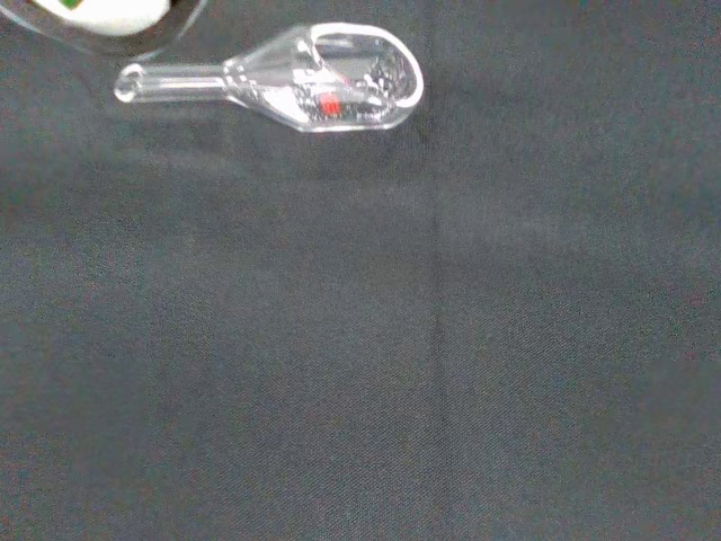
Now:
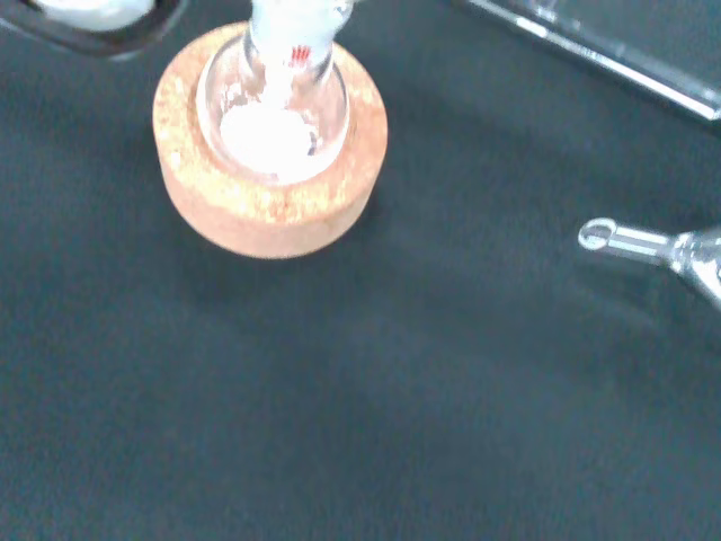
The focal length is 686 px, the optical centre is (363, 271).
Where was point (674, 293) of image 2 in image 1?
[251, 128]
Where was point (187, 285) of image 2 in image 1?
out of view
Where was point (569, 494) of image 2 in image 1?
[153, 365]
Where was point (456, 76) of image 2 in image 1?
out of view
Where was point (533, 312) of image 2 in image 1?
[84, 188]
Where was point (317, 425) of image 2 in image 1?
out of view
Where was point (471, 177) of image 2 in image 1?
out of view
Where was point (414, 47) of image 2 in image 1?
out of view
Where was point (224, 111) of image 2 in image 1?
out of view
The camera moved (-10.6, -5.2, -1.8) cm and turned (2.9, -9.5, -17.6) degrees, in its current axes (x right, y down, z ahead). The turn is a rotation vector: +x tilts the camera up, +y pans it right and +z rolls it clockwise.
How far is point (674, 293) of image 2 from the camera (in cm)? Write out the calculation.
Same point in image 1: (251, 128)
Lens distortion: small
With the camera's turn undone = (251, 128) rotated by (-2.9, 9.5, 17.6) degrees = (407, 155)
Parallax in x = 407 - 674 = -267 px
Pixels from centre = 407 - 363 = 44 px
Depth = (focal length * move right - pixels from centre * move ahead) / parallax = (686 * (-10.6) - 44 * (-1.8)) / (-267) = (-7271.6 - (-79.2)) / (-267) = -7192.4 / (-267) = 26.9 cm
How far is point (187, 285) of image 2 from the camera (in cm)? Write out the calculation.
Same point in image 1: out of view, so can't triangulate
Estimated depth: about 23.5 cm
